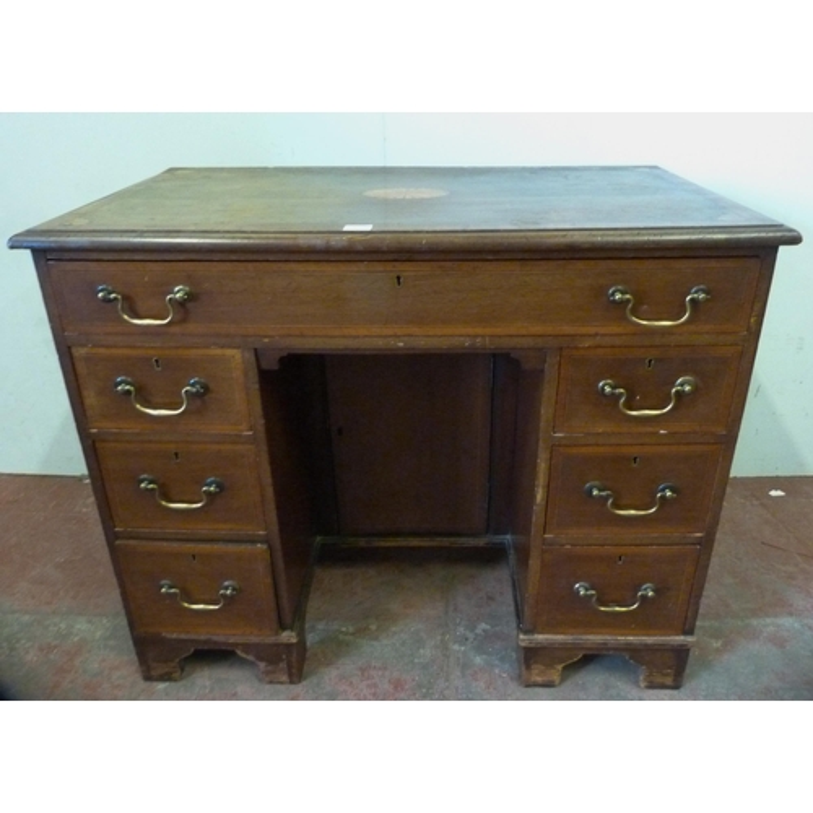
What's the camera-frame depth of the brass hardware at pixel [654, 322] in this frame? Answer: The z-distance from the camera to the brass hardware at pixel [654, 322] is 1.25 m.
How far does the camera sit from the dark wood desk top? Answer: Along the camera's viewing axis, the dark wood desk top is 1.32 m out.
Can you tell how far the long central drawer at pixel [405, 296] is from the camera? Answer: The long central drawer at pixel [405, 296] sits 1.25 m from the camera.
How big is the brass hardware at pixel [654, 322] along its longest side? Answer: The true length of the brass hardware at pixel [654, 322], not its pixel size, is 0.12 m.
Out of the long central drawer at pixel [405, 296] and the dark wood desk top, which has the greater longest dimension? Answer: Of the long central drawer at pixel [405, 296] and the dark wood desk top, the bigger one in real life is the dark wood desk top.
